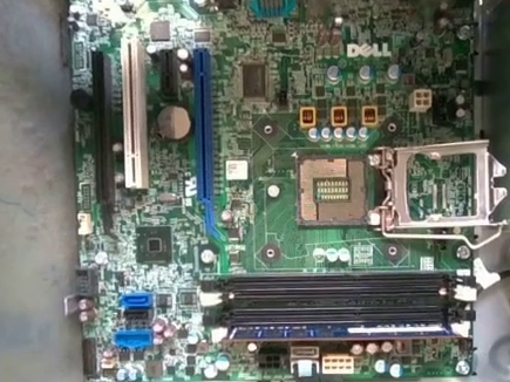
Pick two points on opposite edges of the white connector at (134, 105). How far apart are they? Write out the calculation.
Real size ~ 8.6 cm
Opposite edges: (133, 39), (137, 187)
Size in pixels = sqrt((137 - 133)**2 + (187 - 39)**2) = 148 px
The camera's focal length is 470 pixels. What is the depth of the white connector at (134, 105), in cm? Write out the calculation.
Distance from the camera = focal length * real size / size in pixels = 470 * 8.6 / 148 = 27.3 cm
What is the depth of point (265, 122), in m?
0.283
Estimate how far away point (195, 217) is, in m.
0.287
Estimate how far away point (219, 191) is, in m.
0.286
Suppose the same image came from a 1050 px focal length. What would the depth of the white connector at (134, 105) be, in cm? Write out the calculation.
Distance from the camera = focal length * real size / size in pixels = 1050 * 8.6 / 148 = 61.0 cm
